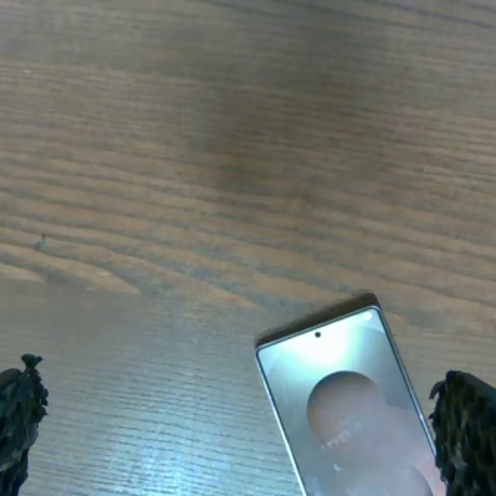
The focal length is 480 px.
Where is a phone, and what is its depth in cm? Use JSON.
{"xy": [345, 402], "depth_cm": 27.2}
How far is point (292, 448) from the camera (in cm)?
27.0
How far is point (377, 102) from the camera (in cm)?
30.6
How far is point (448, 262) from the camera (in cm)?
29.0
